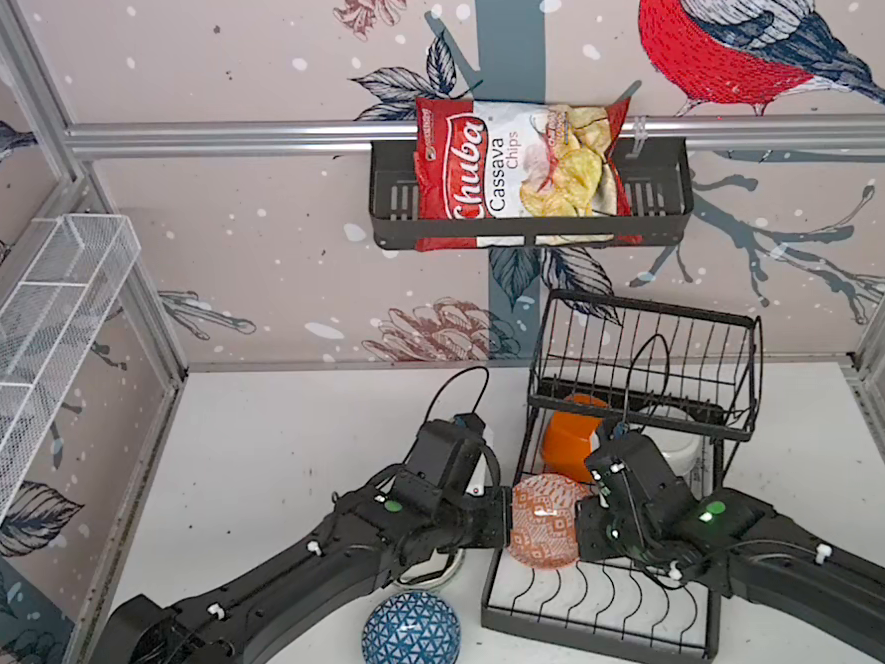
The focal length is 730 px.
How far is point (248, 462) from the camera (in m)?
1.127
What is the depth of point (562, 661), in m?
0.903
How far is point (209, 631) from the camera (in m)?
0.472
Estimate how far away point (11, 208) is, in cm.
87.7
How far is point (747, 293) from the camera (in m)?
1.186
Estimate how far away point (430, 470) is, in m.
0.672
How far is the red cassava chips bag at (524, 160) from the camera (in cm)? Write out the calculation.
True size ≈ 14.3 cm
Edges: (524, 98), (524, 222)
Apparent size = 222 - 98 = 124 px
Depth = focal length * true size / apparent size = 730 * 14.3 / 124 = 84.2 cm
